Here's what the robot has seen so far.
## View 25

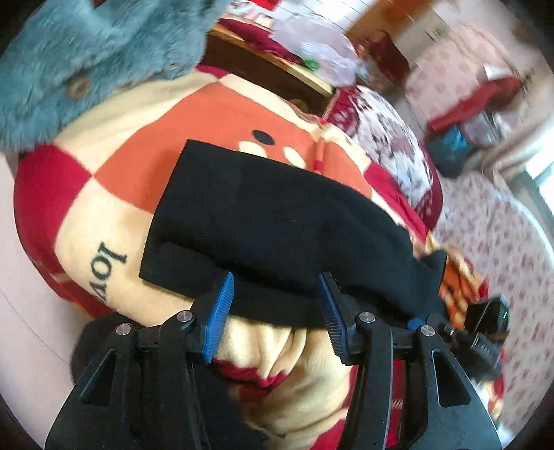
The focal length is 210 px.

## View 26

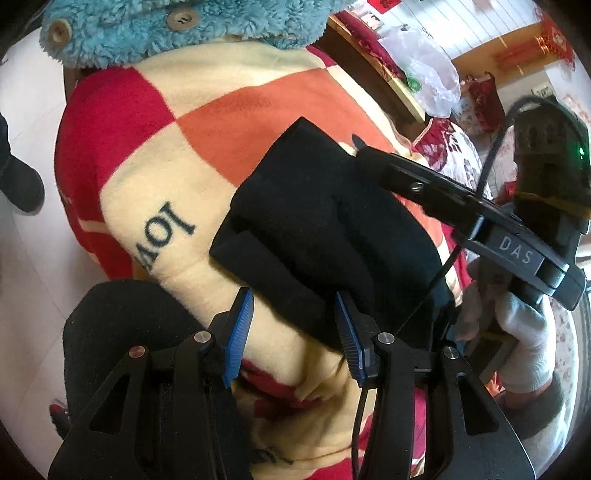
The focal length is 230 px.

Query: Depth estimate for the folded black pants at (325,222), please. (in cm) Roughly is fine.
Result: around 14 cm
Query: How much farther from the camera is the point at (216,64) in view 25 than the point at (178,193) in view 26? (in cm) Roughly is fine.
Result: 46 cm
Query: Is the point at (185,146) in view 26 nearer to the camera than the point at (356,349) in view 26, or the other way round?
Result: the point at (356,349) in view 26
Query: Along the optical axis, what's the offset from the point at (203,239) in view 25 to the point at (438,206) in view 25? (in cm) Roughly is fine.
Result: around 43 cm
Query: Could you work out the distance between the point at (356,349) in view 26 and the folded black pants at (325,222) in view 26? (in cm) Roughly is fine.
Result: around 8 cm
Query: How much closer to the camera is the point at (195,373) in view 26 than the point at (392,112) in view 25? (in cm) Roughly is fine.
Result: 54 cm
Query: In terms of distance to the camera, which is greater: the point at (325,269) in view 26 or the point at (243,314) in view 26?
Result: the point at (325,269) in view 26
